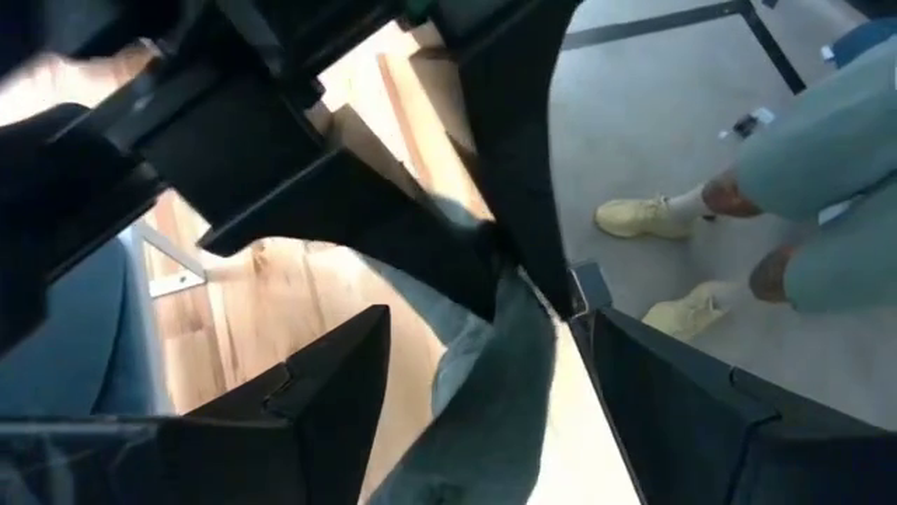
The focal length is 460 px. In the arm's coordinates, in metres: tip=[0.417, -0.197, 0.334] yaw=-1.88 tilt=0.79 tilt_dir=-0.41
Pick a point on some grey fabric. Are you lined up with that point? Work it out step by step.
Grey fabric: at (491, 393)
Spot straight below the gripper: (493, 335)
Gap right in the picture ~ -0.001 m
Gap up in the picture ~ -0.014 m
Picture right, in the arm's axes = (cos(yaw), sin(yaw)) = (cos(-1.88), sin(-1.88)) = (-0.304, -0.953)
Picture up, in the arm's axes = (-sin(yaw), cos(yaw)) = (0.953, -0.304)
Move = gap right * picture right + gap up * picture up = -0.001 * (-0.304, -0.953) + (-0.014) * (0.953, -0.304) = (-0.013, 0.005) m
New position = tip + move = (0.417, -0.197) + (-0.013, 0.005) = (0.404, -0.192) m
Length of the move = sqrt((-0.013)**2 + 0.005**2) = 0.014 m
Lined up (within 0.02 m)? 0.014 < 0.02, so yes
